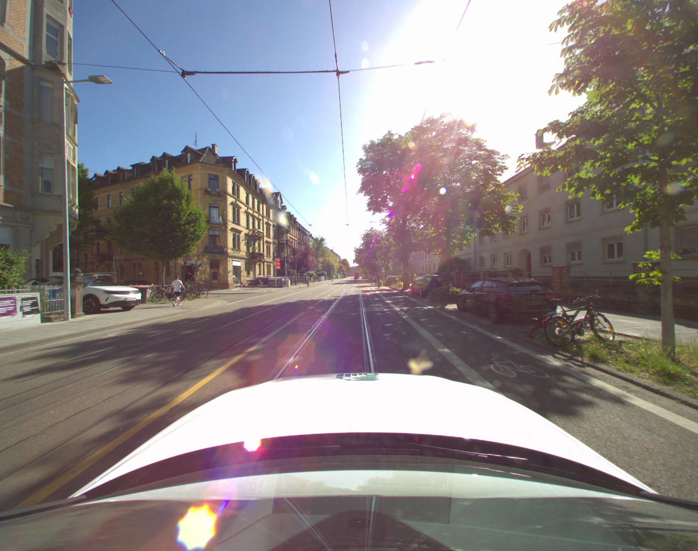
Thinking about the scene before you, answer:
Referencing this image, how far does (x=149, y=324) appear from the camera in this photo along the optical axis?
907 centimetres

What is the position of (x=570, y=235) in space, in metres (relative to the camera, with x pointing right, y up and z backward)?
(15.38, 2.67, -18.52)

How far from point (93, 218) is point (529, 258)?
5032cm

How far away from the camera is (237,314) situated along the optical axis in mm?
10607

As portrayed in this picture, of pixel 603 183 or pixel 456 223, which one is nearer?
pixel 603 183

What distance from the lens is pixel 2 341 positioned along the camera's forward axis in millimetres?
6514

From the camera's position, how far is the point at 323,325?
7.87m

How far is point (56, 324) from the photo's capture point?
28.6ft

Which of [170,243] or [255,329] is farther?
[170,243]

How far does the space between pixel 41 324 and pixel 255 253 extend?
1318 inches

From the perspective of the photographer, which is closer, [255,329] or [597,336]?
[597,336]

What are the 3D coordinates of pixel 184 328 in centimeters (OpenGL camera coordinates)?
(-522, -165, -806)

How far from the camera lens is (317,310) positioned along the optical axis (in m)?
11.2

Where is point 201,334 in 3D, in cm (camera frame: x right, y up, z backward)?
(-414, -162, -711)

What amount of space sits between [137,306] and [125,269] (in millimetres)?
32196

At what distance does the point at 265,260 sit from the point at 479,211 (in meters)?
40.2

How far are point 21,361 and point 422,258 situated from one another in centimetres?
6098

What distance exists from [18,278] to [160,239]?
801 centimetres

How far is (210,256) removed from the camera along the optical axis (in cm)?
3257

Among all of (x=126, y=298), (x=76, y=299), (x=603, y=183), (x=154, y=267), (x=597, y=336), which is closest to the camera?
(x=603, y=183)

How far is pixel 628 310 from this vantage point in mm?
8730

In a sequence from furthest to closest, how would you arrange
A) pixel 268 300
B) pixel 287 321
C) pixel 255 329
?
pixel 268 300, pixel 287 321, pixel 255 329

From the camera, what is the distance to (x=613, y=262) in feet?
50.6
